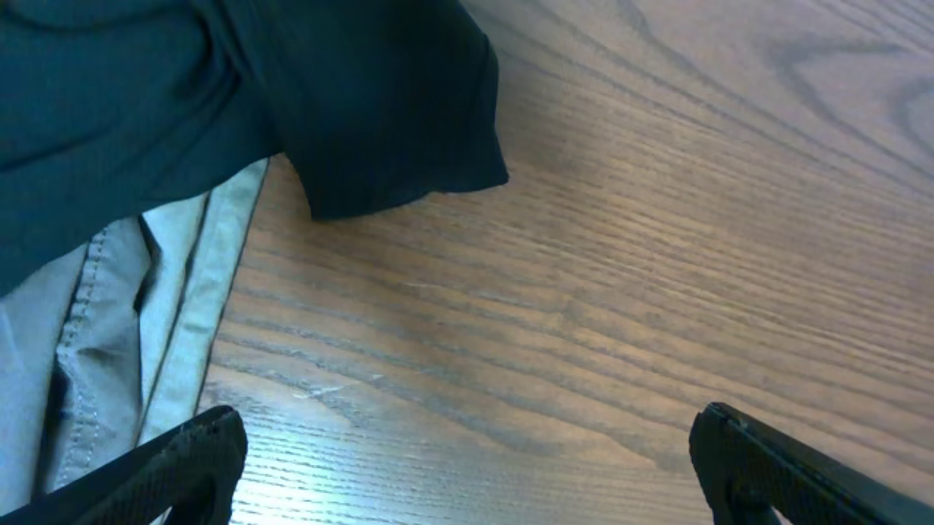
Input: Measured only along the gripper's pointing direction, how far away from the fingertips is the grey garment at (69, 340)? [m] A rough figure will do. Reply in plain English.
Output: To be level with the grey garment at (69, 340), the gripper must still advance 0.06 meters.
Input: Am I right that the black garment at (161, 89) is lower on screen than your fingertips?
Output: No.
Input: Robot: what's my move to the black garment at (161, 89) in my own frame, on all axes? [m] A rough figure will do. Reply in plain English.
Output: Reaching the black garment at (161, 89) means the fingers travel 0.11 meters left, 0.05 meters up and 0.11 meters forward.
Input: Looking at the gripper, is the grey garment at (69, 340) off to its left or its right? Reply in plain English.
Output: With the gripper as reference, the grey garment at (69, 340) sits to the left.
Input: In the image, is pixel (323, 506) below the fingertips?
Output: Yes.
